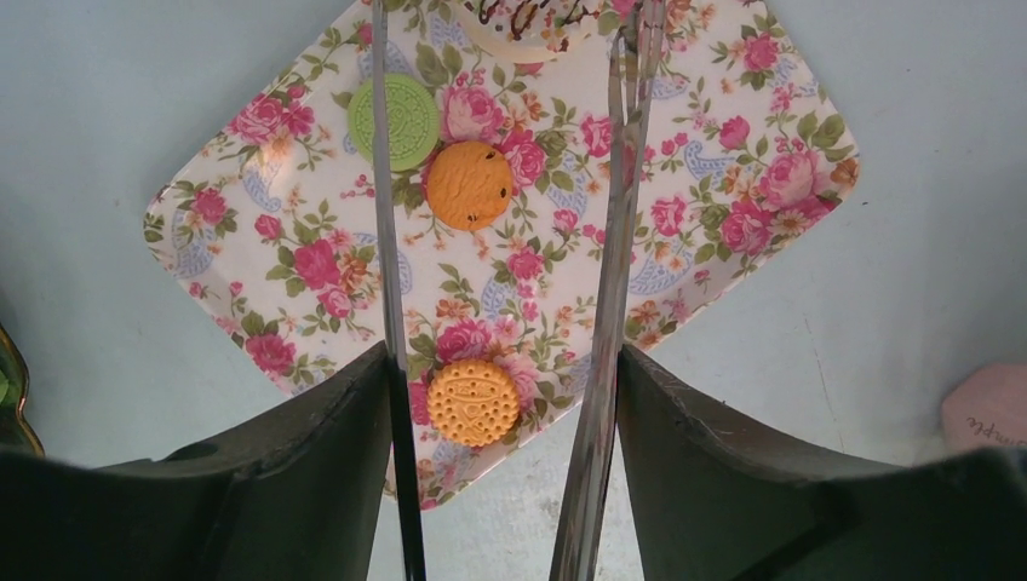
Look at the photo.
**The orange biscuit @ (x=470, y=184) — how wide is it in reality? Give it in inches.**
About 1.7 inches.

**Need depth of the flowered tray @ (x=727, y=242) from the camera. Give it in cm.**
About 26.5 centimetres.

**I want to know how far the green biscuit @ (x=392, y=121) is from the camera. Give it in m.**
About 0.246 metres.

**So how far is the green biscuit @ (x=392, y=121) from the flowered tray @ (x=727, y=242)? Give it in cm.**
About 17.6 centimetres.

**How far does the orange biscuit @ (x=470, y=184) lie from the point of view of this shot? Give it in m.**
About 0.251 metres.

